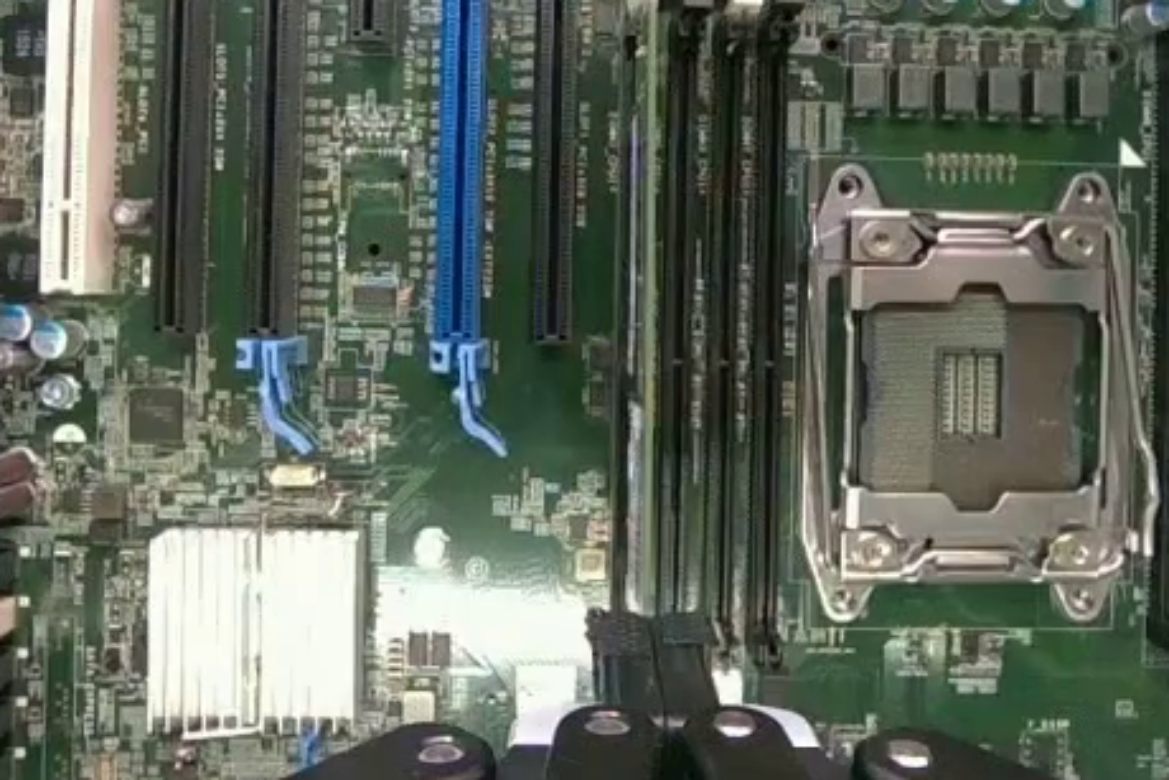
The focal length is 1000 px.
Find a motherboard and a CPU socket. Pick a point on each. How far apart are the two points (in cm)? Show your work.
Motherboard: at (644, 176), depth ~ 21.4 cm
CPU socket: at (972, 417), depth ~ 22.8 cm
Gap in the image plane ~ 9.3 cm
Depth gap = 22.8 - 21.4 = 1.4 cm
Total distance = sqrt(gap in the image plane**2 + depth gap**2) = sqrt(9.3**2 + 1.4**2) = 9.4 cm
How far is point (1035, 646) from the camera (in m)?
0.230
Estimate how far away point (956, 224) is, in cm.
22.7
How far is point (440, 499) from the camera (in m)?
0.225
